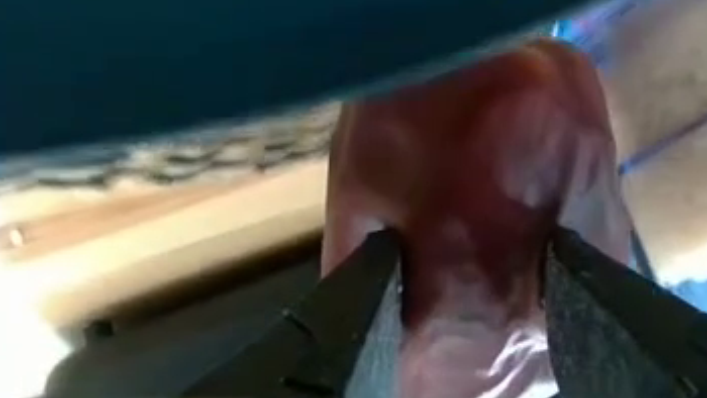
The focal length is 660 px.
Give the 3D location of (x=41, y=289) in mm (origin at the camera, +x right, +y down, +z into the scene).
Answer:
(-105, 30, 238)

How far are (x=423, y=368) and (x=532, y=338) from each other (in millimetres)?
19

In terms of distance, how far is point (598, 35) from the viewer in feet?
0.492

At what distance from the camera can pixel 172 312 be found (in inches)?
10.87

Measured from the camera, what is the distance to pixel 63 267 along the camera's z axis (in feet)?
0.749

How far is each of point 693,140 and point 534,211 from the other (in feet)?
0.190

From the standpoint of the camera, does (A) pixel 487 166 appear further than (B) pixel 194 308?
No

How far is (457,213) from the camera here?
0.100 m

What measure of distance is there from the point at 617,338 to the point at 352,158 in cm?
5.1

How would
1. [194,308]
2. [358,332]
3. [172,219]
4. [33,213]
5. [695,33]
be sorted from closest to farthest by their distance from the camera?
[358,332] < [695,33] < [33,213] < [172,219] < [194,308]

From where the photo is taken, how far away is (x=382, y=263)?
9.3 cm

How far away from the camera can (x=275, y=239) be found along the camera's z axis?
0.272 metres

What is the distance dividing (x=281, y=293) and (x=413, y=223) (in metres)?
0.177

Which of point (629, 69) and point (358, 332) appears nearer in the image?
point (358, 332)

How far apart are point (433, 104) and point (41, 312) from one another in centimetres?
20.9

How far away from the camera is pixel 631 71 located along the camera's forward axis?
0.473 ft

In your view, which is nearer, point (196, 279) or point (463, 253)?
point (463, 253)

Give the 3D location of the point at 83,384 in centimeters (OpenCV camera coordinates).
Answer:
(-9.7, 6.7, 25.5)

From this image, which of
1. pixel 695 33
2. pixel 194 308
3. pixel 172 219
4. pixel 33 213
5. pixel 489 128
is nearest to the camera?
pixel 489 128

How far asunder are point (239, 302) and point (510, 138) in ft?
0.624

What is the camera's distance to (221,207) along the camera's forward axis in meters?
0.227

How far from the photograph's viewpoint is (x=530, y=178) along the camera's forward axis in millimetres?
99

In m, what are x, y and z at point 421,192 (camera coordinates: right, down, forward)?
(0.011, -0.001, 0.101)
